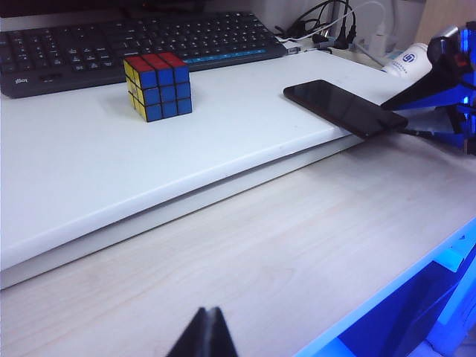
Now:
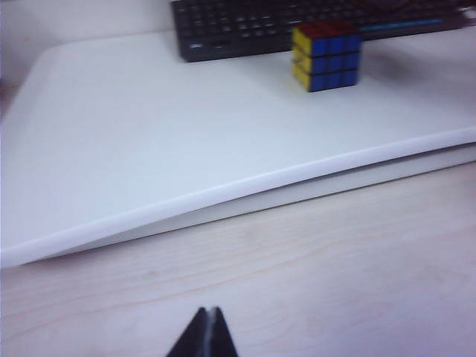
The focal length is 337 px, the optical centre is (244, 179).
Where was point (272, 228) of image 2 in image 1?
[118, 264]
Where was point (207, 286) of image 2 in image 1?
[44, 344]
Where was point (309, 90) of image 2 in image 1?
[147, 120]
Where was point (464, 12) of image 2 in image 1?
[283, 43]
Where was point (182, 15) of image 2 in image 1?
[3, 49]
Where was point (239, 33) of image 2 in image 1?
[71, 65]
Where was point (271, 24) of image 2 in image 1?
[107, 56]
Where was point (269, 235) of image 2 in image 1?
[115, 272]
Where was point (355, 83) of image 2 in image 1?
[190, 111]
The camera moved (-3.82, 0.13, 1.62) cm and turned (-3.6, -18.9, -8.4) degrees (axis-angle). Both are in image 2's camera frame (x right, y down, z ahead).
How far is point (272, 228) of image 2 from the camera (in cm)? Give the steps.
Match in image 1: (118, 264)
Lens distortion: small
With the camera's turn undone = (118, 264) rotated by (3.6, 18.9, 8.4) degrees = (227, 227)
Shift in x = 227 - 272 = -45 px
Pixels from centre = 227 - 244 = -17 px
Depth = (focal length · move right - pixels from centre · move ahead) / shift = (337 · (-3.82) - (-17) · 1.62) / (-45) = (-1287.34 - (-27.54)) / (-45) = -1259.8 / (-45) = 28.0 cm
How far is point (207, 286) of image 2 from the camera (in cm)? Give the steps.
Match in image 1: (44, 344)
Lens distortion: small
With the camera's turn undone = (44, 344) rotated by (3.6, 18.9, 8.4) degrees = (160, 281)
Shift in x = 160 - 207 = -47 px
Pixels from centre = 160 - 244 = -84 px
Depth = (focal length · move right - pixels from centre · move ahead) / shift = (337 · (-3.82) - (-84) · 1.62) / (-47) = (-1287.34 - (-136.08)) / (-47) = -1151.26 / (-47) = 24.5 cm
